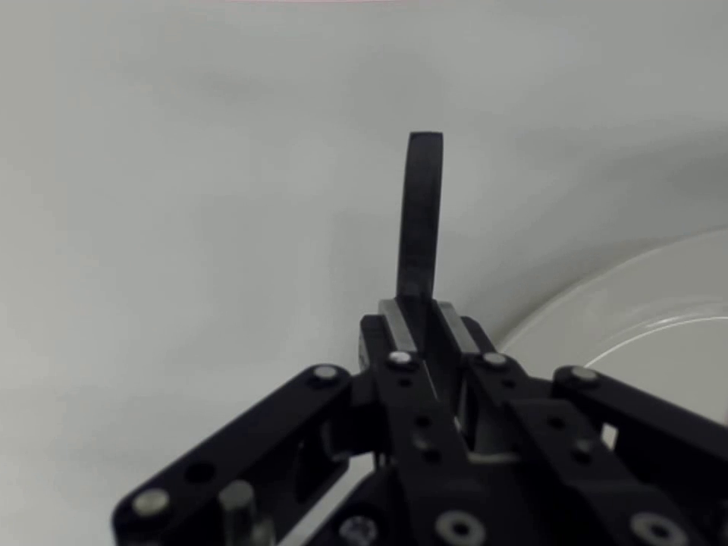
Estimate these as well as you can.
How wide is the knife where the fingers would close on it? Roughly is fine.

12 mm

How long is the knife? Roughly is fine.

54 mm

How far from the camera would you say the plate is? Roughly is fine.

232 mm

